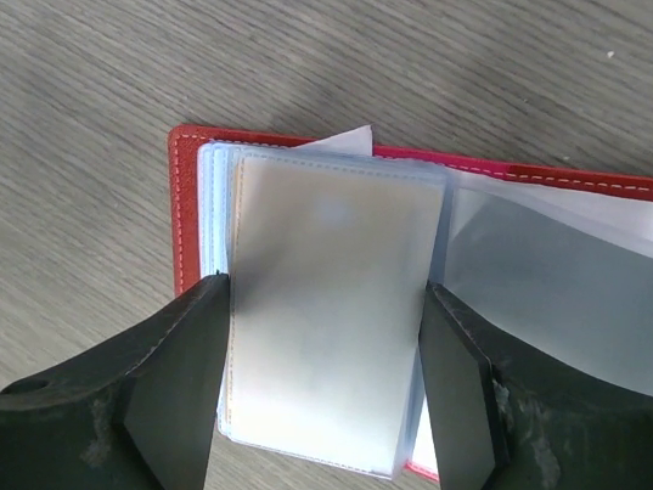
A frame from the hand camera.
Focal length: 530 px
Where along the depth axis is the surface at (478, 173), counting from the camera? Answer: 5.5 inches
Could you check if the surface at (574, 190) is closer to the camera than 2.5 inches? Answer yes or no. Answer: no
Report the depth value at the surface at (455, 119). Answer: 5.4 inches
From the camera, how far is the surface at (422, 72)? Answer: 5.4 inches
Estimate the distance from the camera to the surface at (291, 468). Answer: 7.7 inches
